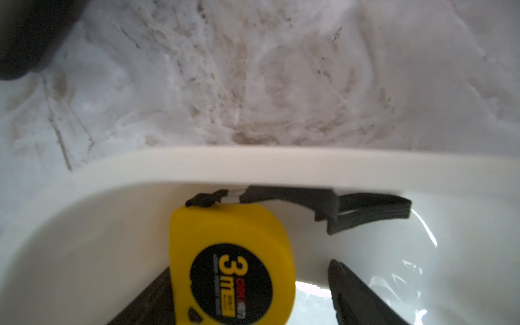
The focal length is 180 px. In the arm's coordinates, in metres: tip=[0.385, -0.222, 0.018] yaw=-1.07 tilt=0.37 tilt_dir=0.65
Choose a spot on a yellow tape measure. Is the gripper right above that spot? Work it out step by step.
Yellow tape measure: at (231, 263)
Where the gripper would land: (257, 272)
Error right in the picture ~ -0.009 m
Error up in the picture ~ 0.020 m
Picture right, in the arm's axes = (cos(yaw), sin(yaw)) = (cos(-1.07), sin(-1.07)) = (0.480, -0.877)
Picture up, in the arm's axes = (-sin(yaw), cos(yaw)) = (0.877, 0.480)
Move = error right * picture right + error up * picture up = -0.009 * (0.480, -0.877) + 0.020 * (0.877, 0.480) = (0.013, 0.017) m
Goal = tip + move = (0.385, -0.222) + (0.013, 0.017) = (0.398, -0.205) m
Length of the move = sqrt(0.013**2 + 0.017**2) = 0.021 m
Lined up (within 0.02 m)? 0.021 >= 0.02, so no
